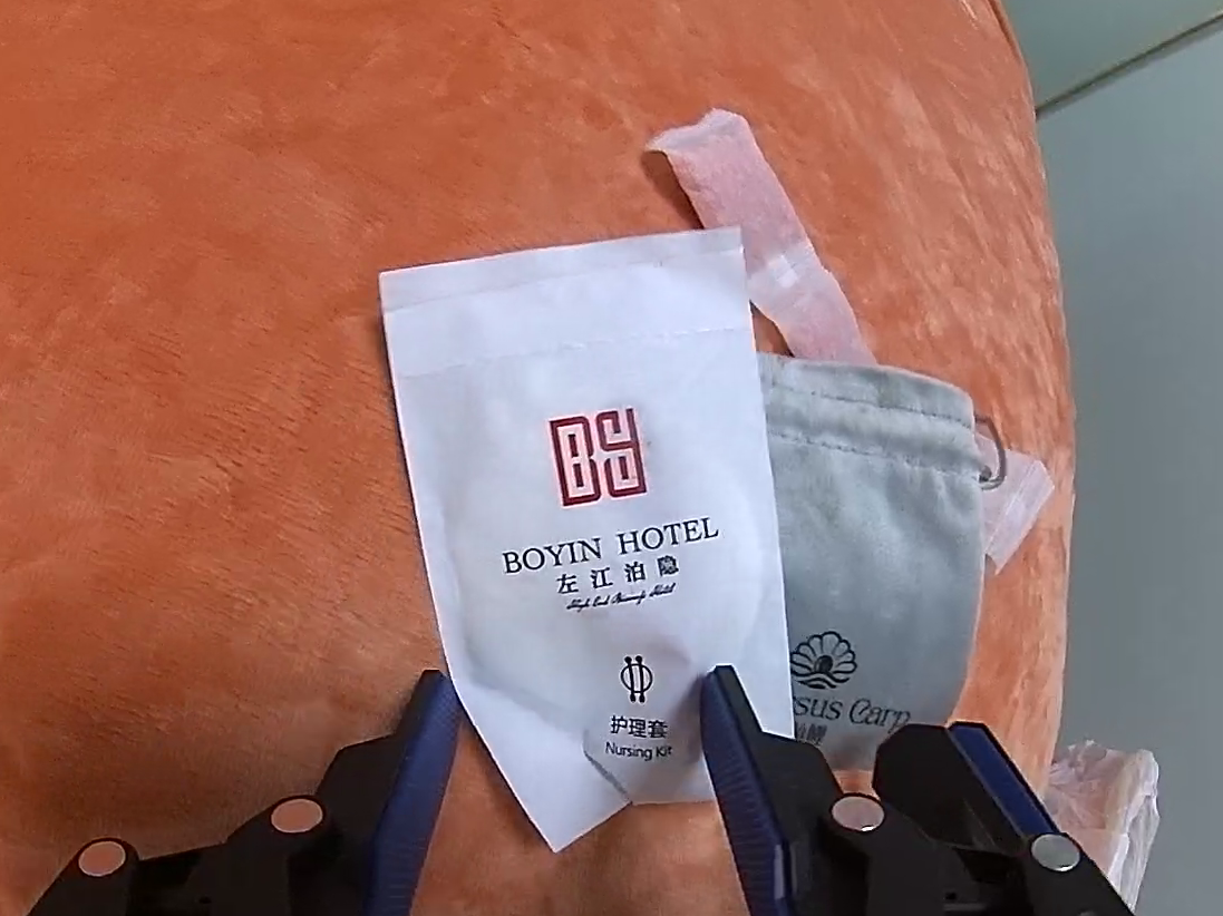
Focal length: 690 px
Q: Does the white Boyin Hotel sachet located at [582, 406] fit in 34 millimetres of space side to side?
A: no
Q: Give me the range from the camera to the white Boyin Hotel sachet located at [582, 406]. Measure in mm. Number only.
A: 119
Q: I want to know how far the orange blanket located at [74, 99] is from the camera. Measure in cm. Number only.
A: 9.0
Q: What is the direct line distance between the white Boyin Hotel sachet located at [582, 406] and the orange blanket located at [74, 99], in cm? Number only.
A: 12.1
